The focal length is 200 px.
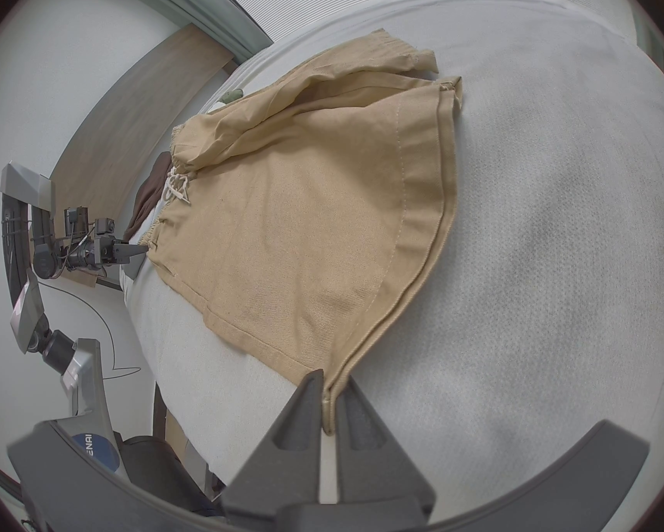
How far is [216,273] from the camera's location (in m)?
0.17

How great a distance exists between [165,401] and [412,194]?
13.05 inches

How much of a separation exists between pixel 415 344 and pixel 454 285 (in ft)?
0.10

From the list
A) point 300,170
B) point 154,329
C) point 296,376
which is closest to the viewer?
point 296,376

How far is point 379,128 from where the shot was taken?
0.291 feet

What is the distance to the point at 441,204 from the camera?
3.01 inches

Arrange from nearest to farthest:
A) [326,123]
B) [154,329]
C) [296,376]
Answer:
[296,376] < [326,123] < [154,329]

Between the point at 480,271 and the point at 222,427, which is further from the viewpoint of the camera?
the point at 222,427

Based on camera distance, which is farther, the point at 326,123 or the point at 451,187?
the point at 326,123

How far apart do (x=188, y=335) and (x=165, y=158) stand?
0.59 m

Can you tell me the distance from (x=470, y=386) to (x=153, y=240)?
43.9 cm

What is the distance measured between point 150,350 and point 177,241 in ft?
0.60

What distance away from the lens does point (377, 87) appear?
0.12 m

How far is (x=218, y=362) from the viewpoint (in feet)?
0.46

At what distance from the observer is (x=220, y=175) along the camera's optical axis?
0.23 metres

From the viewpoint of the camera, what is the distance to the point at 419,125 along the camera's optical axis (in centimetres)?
7.4

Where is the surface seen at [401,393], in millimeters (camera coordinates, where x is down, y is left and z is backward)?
(55, -31, -76)

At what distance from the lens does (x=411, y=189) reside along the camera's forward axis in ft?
0.29

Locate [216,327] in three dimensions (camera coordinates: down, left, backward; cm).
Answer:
(4.9, 9.1, -14.1)

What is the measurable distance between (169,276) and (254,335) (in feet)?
0.65

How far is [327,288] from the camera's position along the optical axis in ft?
0.34

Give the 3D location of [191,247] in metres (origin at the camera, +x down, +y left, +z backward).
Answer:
(-0.022, 0.167, -0.208)
